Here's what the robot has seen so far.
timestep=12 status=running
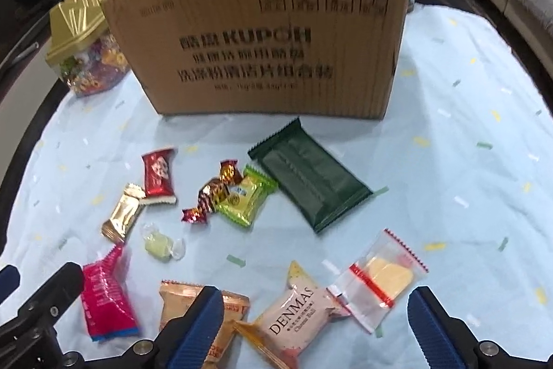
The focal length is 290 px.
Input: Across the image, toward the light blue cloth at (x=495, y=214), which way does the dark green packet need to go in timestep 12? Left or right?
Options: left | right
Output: right
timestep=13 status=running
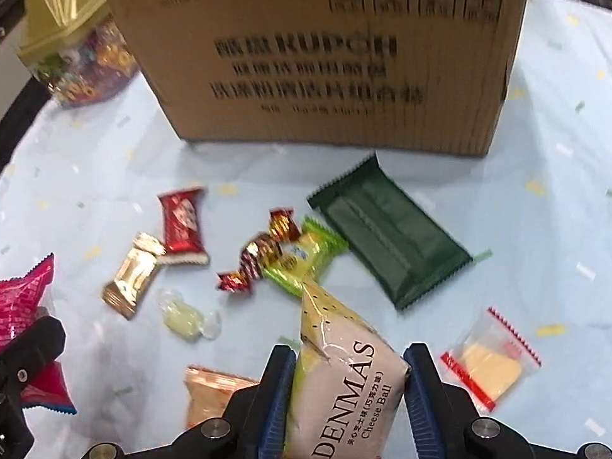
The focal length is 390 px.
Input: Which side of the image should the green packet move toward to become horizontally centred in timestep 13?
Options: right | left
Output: left
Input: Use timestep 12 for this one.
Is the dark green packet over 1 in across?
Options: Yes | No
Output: Yes
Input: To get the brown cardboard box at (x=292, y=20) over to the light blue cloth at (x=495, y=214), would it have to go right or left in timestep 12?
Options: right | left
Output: right
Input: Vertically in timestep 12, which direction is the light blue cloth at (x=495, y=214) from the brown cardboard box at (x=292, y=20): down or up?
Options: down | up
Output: down
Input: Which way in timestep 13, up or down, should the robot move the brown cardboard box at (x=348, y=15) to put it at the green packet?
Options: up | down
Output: down
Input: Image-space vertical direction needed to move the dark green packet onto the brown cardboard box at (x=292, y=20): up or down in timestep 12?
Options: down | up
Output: up
